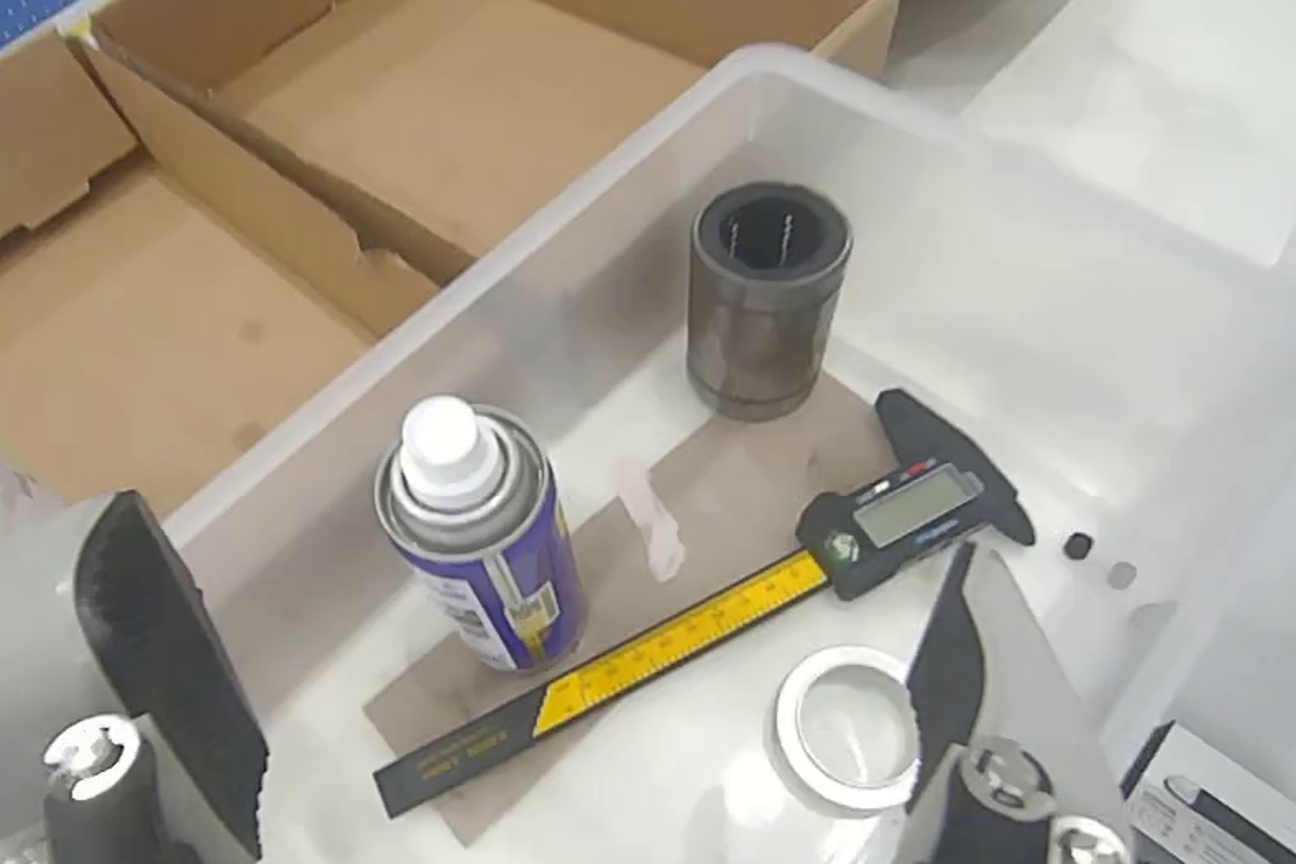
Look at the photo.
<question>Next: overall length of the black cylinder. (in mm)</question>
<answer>82</answer>
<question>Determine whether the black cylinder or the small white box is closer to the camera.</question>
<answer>black cylinder</answer>
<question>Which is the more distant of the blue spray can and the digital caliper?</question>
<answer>digital caliper</answer>
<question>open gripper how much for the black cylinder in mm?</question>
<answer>49</answer>
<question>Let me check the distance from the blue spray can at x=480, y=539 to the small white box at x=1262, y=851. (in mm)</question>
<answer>992</answer>
